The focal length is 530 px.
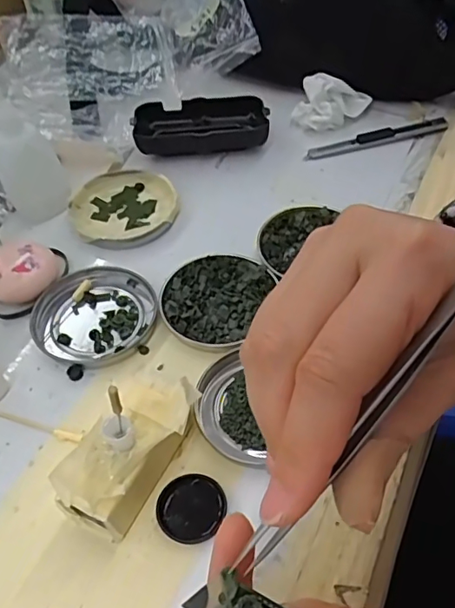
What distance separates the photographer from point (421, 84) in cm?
55.3

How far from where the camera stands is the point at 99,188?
445 mm

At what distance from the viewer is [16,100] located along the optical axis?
0.493 m

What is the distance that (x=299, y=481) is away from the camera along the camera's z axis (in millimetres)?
133

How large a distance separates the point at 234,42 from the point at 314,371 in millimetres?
453

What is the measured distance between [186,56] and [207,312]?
29.6cm

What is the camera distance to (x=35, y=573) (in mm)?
258

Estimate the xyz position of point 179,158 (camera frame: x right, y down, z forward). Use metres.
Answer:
(-0.038, -0.118, 0.462)

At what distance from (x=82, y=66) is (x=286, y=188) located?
22.2cm

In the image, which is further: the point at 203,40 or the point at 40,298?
the point at 203,40

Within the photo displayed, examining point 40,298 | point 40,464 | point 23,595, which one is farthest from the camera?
point 40,298

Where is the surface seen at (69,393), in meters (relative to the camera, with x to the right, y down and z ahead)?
(-0.095, 0.056, 0.327)

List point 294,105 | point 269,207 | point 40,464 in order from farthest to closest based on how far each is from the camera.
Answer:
point 294,105 → point 269,207 → point 40,464

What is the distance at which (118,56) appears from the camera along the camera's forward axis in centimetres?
52.4

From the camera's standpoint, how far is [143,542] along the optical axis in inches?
10.31

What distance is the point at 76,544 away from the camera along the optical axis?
10.43 inches

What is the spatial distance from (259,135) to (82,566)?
350mm

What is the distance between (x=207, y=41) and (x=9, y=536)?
451 millimetres

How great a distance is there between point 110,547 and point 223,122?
1.216 ft

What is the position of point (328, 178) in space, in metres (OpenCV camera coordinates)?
(0.085, -0.102, 0.446)

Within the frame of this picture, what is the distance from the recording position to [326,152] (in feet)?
1.521

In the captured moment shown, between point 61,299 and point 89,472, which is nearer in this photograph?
point 89,472

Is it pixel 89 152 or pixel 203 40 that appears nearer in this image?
pixel 89 152
